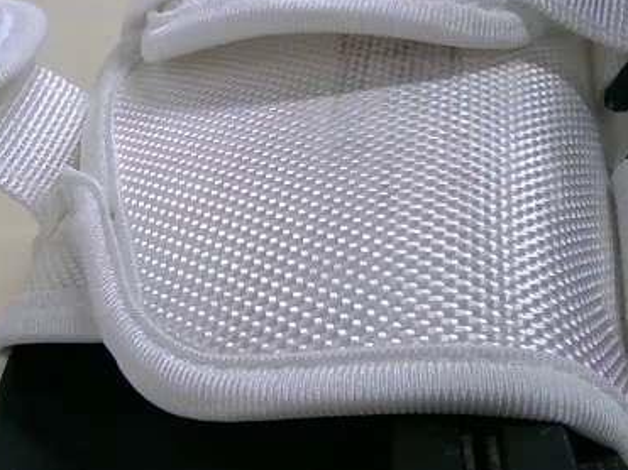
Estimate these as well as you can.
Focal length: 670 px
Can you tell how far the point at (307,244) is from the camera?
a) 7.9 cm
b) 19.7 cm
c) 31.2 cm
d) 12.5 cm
a

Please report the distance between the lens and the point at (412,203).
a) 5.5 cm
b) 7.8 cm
b

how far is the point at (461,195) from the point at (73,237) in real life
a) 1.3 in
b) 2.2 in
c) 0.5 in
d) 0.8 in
b

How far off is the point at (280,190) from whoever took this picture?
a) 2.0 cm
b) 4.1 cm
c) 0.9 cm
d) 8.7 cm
d

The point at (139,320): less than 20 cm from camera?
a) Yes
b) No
a

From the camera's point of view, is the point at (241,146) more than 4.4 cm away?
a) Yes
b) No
a

